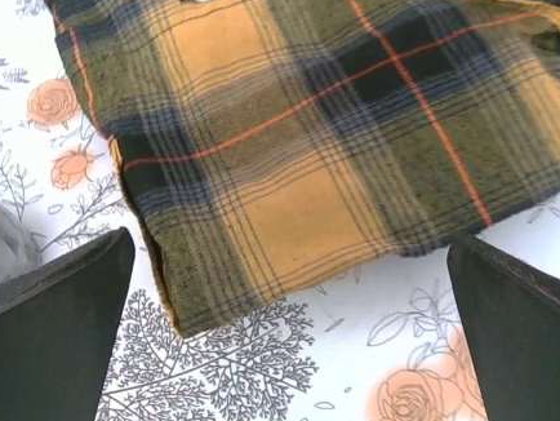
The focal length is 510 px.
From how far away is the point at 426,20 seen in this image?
216 mm

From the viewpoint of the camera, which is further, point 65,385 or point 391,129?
point 391,129

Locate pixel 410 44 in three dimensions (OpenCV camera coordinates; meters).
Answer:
(0.056, -0.072, 0.213)

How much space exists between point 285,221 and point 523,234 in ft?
0.359

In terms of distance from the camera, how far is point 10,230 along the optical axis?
0.662ft

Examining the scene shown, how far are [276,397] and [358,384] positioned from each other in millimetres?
34

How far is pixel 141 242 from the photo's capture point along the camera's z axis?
23.4 cm

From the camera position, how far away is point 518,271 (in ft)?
0.358

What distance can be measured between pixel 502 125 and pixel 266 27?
0.112 metres

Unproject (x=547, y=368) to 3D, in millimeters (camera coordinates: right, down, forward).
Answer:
(48, 29, 92)

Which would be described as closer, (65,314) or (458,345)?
(65,314)

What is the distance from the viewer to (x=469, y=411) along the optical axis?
0.206m

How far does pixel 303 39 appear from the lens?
0.751 feet

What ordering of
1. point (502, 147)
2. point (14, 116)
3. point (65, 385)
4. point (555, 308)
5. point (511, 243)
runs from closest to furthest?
point (555, 308) → point (65, 385) → point (502, 147) → point (511, 243) → point (14, 116)

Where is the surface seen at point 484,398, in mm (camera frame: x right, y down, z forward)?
(49, 45, 122)

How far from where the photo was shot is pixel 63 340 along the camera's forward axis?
4.28 inches

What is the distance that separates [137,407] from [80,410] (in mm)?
103

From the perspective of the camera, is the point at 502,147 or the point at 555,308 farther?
the point at 502,147

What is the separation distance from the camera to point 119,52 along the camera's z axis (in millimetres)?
236

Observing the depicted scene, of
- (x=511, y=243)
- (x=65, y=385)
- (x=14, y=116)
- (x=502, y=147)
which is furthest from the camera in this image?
(x=14, y=116)

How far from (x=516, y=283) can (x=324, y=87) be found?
13.3cm

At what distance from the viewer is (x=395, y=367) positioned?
0.213 meters

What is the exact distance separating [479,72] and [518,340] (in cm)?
13.7
